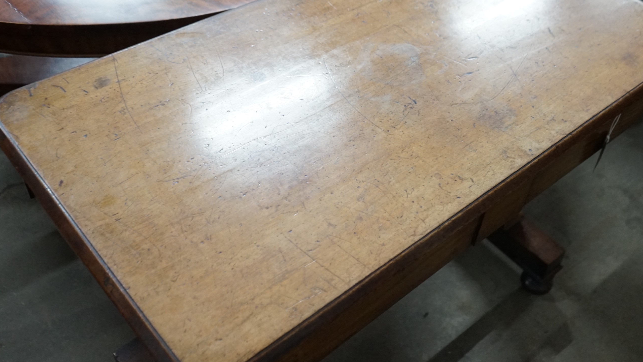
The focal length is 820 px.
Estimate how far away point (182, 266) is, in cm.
103.5
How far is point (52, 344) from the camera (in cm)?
161.3
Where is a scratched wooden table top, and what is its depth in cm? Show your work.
Position in the image: (325, 127)
Edges: (66, 231), (641, 2)
Apparent span = sqrt((641 - 66)^2 + (231 - 2)^2) = 619 px
Actual span ≈ 91.0 cm
Depth = focal length * actual span / apparent span = 820 * 91.0 / 619 = 120.5 cm
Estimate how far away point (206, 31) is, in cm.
132.2
